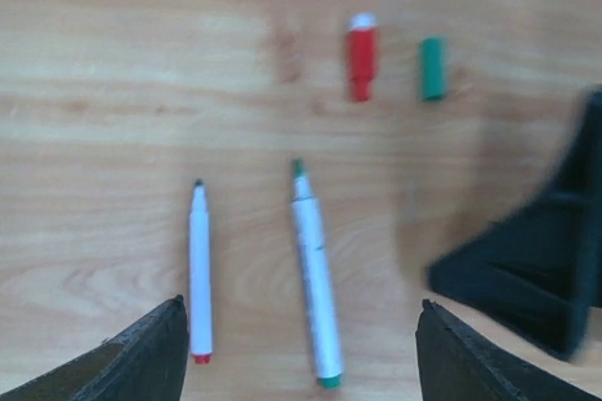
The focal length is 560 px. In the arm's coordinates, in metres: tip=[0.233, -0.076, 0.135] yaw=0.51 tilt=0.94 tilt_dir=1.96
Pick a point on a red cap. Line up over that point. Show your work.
Red cap: pixel (361, 56)
Going straight down, the gripper lands at: (262, 293)
Offset right in the picture ~ 0.045 m
Offset up in the picture ~ 0.116 m
Picture right, in the arm's axes = (cos(yaw), sin(yaw)) = (cos(0.51), sin(0.51)) = (0.873, 0.488)
Picture up, in the arm's axes = (-sin(yaw), cos(yaw)) = (-0.488, 0.873)
Move = offset right * picture right + offset up * picture up = 0.045 * (0.873, 0.488) + 0.116 * (-0.488, 0.873) = (-0.017, 0.123) m
Target = tip + move = (0.233, -0.076) + (-0.017, 0.123) = (0.216, 0.047) m
Distance to move = sqrt((-0.017)**2 + 0.123**2) = 0.124 m
Lined up before the move (within 0.02 m)? 0.124 >= 0.02, so no
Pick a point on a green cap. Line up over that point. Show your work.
Green cap: pixel (432, 68)
Going straight down, the gripper lands at: (262, 293)
Offset right in the picture ~ 0.083 m
Offset up in the picture ~ 0.114 m
Picture right, in the arm's axes = (cos(yaw), sin(yaw)) = (cos(0.51), sin(0.51)) = (0.873, 0.488)
Picture up, in the arm's axes = (-sin(yaw), cos(yaw)) = (-0.488, 0.873)
Move = offset right * picture right + offset up * picture up = 0.083 * (0.873, 0.488) + 0.114 * (-0.488, 0.873) = (0.017, 0.140) m
Target = tip + move = (0.233, -0.076) + (0.017, 0.140) = (0.250, 0.064) m
Distance to move = sqrt(0.017**2 + 0.140**2) = 0.141 m
Lined up before the move (within 0.02 m)? 0.141 >= 0.02, so no
